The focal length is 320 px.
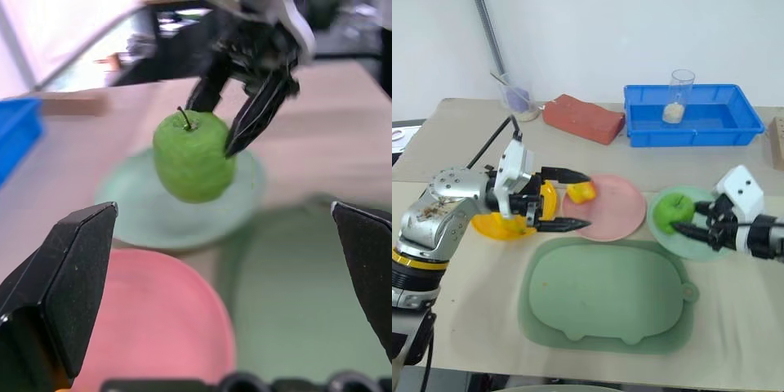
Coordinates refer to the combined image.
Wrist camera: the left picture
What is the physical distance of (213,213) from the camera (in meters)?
0.34

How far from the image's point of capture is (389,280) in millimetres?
74

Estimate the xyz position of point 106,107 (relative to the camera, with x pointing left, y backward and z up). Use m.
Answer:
(0.167, -0.605, 0.166)

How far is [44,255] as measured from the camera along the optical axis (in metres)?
0.07

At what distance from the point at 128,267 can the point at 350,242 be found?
22.8 centimetres

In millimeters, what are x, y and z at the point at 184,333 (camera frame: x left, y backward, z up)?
(8, -240, -103)

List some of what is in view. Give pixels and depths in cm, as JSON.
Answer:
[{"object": "apple", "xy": [192, 158], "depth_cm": 24.2}]

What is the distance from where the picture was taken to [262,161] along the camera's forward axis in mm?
405

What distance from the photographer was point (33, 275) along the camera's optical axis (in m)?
0.06

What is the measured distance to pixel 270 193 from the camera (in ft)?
1.16

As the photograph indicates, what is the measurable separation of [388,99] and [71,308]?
0.57m

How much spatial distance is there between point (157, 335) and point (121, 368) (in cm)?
3.4

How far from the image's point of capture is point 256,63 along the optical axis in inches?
10.19

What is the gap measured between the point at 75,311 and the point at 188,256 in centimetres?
23.5

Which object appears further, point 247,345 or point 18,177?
point 18,177

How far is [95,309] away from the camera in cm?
8.3

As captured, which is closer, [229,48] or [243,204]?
[229,48]

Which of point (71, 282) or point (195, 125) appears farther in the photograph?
point (195, 125)
